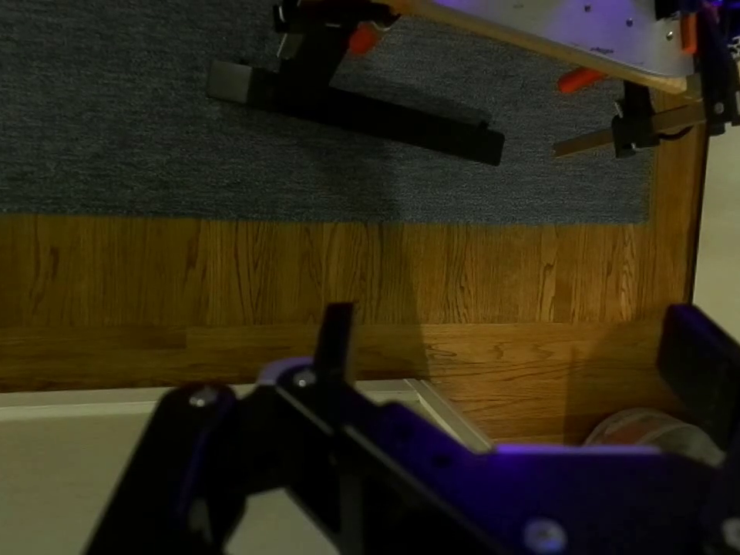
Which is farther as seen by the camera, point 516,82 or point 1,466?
point 516,82

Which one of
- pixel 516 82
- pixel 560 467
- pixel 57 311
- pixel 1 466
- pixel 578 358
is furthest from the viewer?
pixel 578 358

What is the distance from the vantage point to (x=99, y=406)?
1236 millimetres

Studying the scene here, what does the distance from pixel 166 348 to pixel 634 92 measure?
1156 mm

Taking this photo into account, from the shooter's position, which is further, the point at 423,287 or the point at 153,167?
the point at 423,287

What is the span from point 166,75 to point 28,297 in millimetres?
581

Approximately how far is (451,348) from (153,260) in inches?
30.65

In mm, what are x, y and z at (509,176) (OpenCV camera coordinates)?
(375, -271, 1501)

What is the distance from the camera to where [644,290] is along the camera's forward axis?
162.6 cm

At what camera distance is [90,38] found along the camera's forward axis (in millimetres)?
1267

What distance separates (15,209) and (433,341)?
1.02 m

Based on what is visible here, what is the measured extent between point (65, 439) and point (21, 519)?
288 mm

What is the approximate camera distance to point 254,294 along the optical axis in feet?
4.59

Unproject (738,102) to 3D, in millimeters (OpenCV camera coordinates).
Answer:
(321, -153, 474)

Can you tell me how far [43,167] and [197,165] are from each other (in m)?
0.32

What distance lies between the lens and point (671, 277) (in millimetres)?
1641

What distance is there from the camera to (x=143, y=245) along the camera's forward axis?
4.388ft

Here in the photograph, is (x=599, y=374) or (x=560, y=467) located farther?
(x=599, y=374)

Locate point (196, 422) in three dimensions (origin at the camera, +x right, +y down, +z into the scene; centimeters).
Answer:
(-3.1, 2.6, 10.2)

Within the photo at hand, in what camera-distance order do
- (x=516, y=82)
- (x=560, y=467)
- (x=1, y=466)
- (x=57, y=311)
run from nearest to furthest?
(x=560, y=467), (x=1, y=466), (x=57, y=311), (x=516, y=82)

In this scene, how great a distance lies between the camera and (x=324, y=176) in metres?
1.40

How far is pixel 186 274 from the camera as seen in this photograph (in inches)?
53.64

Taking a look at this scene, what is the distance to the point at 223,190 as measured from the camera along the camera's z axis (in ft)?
4.46
